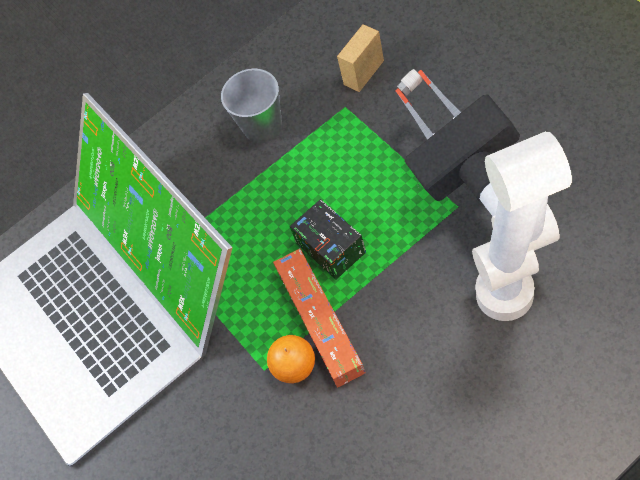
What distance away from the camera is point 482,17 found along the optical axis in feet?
5.020

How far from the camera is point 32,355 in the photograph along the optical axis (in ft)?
4.483

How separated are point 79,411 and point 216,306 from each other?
10.06 inches

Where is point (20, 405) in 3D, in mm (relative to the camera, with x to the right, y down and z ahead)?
(-430, 237, 1346)

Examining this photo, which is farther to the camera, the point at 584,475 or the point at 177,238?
the point at 177,238

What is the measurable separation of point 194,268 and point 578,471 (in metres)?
0.558

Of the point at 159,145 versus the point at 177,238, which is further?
the point at 159,145

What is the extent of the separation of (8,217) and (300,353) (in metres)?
1.404

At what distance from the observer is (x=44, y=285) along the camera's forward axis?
1.417 metres

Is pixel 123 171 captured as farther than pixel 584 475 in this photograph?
Yes

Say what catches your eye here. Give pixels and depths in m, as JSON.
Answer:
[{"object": "box", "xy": [360, 58], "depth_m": 1.449}]

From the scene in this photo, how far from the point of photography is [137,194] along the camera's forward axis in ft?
4.296

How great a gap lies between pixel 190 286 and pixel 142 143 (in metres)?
0.350

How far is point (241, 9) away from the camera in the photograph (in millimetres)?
2599

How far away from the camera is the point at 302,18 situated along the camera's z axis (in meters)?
1.593

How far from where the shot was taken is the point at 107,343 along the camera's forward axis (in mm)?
1354

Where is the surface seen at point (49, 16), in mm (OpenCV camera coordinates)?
(-781, -646, 2710)

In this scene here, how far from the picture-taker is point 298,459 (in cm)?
124.1
